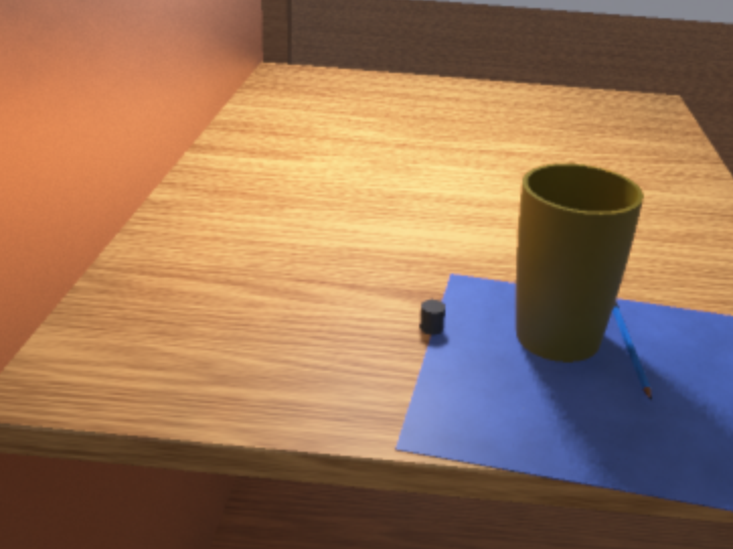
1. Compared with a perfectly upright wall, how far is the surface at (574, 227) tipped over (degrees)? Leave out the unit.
1
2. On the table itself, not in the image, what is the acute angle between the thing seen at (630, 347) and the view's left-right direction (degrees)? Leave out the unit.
87
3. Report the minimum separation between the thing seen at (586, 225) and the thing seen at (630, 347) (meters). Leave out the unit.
0.02
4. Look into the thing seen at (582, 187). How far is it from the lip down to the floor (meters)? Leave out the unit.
0.14
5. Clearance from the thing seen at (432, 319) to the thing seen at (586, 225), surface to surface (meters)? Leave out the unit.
0.06
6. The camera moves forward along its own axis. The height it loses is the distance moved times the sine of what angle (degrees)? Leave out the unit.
31
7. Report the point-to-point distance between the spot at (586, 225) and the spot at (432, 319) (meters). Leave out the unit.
0.17
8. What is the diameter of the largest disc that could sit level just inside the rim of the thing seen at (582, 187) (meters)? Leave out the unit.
0.09
